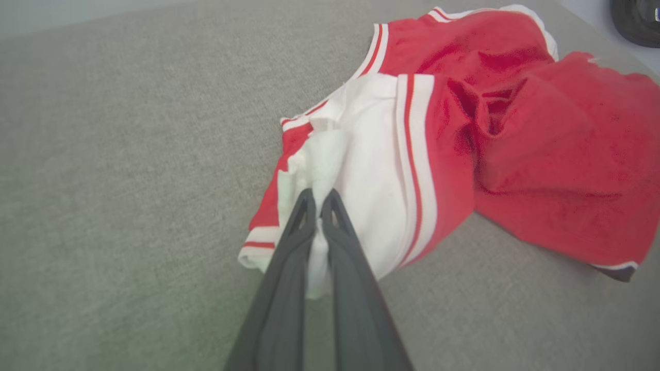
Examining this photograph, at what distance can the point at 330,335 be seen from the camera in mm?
116

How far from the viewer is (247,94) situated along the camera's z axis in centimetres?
17.9

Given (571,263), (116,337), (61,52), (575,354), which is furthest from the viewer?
(61,52)

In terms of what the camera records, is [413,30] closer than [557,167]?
No

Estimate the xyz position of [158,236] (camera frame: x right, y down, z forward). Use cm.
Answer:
(-8.5, 3.0, 12.4)

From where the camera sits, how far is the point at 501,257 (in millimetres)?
151

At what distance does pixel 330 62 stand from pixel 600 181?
19.7cm

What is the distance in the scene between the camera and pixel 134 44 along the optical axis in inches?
7.77

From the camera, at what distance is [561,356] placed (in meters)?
0.13

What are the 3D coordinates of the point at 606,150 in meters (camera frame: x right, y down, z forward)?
(0.158, -0.015, 0.135)

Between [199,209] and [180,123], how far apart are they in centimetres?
6.3

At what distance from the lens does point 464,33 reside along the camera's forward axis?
0.21m

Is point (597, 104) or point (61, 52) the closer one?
point (597, 104)

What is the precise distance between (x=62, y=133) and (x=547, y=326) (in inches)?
12.20

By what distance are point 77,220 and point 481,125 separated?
8.62 inches

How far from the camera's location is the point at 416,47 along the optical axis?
8.42 inches

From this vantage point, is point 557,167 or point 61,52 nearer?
point 557,167

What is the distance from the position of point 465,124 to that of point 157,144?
0.600 feet

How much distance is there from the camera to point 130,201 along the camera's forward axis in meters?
0.13

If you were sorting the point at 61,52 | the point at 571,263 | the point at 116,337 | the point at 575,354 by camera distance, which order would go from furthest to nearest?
the point at 61,52 > the point at 571,263 > the point at 575,354 > the point at 116,337

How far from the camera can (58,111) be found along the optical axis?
154 mm

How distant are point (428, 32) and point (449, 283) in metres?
0.21

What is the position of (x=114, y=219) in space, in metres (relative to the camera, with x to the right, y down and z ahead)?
(-0.108, 0.022, 0.125)
